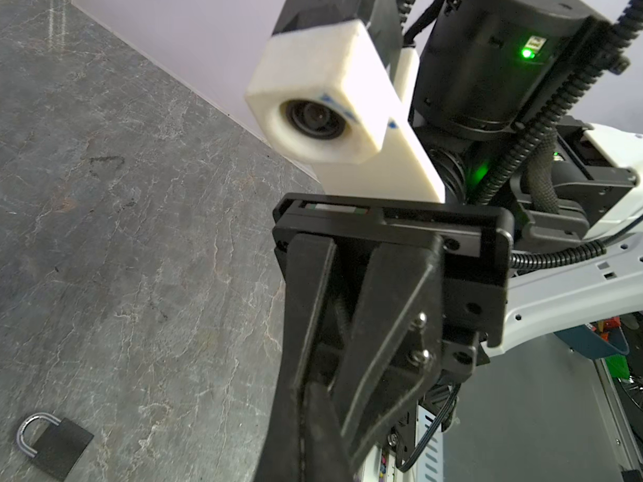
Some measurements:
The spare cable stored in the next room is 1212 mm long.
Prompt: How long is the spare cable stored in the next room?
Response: 1212 mm

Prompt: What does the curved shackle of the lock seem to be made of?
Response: It seems to be made of shiny metal.

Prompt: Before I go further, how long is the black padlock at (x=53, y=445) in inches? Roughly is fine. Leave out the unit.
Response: 2

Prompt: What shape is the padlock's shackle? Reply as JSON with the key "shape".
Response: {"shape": "U-shaped"}

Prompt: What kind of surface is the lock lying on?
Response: A grey, marbled, stone-like surface

